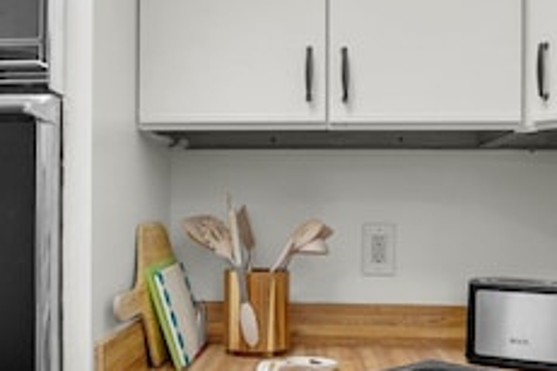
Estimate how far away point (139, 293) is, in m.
1.50
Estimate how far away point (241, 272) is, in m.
1.64
